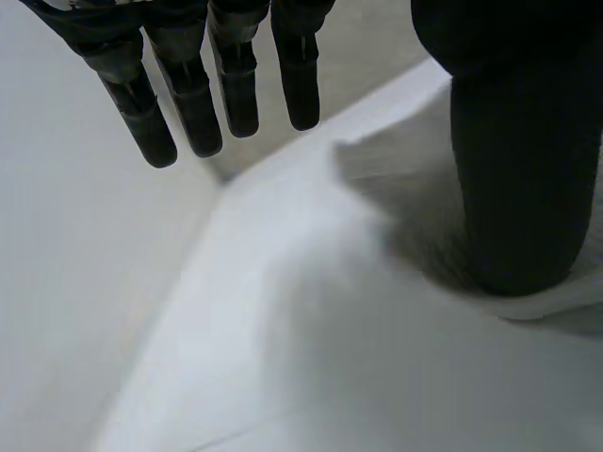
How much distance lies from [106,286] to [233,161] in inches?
14.96

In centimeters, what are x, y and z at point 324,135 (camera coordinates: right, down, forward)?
(3.4, -14.4, 56.7)

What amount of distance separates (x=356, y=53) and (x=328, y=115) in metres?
0.106

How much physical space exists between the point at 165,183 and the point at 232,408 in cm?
36.4

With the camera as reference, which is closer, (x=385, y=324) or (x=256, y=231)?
(x=385, y=324)

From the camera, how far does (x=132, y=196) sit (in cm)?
43.3

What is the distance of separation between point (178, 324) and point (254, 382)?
141 mm

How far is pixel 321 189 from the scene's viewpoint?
398 mm

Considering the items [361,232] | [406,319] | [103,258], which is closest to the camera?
[406,319]

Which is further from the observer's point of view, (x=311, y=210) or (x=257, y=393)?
(x=311, y=210)

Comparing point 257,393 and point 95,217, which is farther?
point 95,217

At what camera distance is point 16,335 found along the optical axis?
10.07 inches

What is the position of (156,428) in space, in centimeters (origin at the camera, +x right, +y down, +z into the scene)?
(-9.6, 13.2, 24.2)

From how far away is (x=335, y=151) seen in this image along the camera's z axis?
0.459m

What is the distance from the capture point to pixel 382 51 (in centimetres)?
58.6

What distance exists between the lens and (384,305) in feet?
0.704

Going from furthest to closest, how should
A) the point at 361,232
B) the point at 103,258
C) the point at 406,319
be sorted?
the point at 103,258 → the point at 361,232 → the point at 406,319

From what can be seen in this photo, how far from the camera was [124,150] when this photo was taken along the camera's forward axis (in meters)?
0.462

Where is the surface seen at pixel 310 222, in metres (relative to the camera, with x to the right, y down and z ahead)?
(0.008, -0.006, 0.347)

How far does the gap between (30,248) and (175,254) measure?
0.170 metres

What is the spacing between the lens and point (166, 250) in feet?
1.440

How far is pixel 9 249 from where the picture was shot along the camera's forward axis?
27.8cm

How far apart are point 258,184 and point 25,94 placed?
29.2 cm
